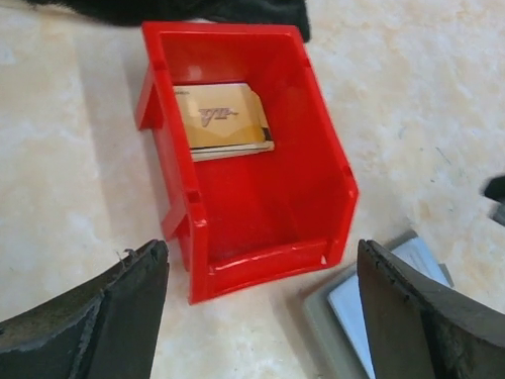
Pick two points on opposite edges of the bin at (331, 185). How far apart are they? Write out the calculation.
Actual span ≈ 18.3 cm
Opposite edges: (210, 24), (279, 279)
Span in the image = √((279 - 210)² + (279 - 24)²) = 264 px
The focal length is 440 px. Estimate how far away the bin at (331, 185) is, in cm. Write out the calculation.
Distance = focal length × actual span / span in the image = 440 × 18.3 / 264 = 30.5 cm
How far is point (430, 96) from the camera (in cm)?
49.0
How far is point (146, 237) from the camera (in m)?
0.312
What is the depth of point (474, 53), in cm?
55.4
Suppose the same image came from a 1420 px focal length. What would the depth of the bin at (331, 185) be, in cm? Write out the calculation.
Distance = focal length × actual span / span in the image = 1420 × 18.3 / 264 = 98.4 cm
